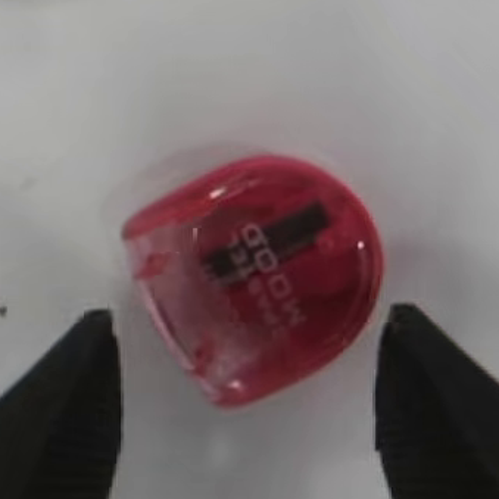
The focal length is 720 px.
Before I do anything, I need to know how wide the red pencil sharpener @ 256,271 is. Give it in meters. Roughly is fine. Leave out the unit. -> 0.04
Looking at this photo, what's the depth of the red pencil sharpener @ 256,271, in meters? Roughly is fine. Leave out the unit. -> 0.12
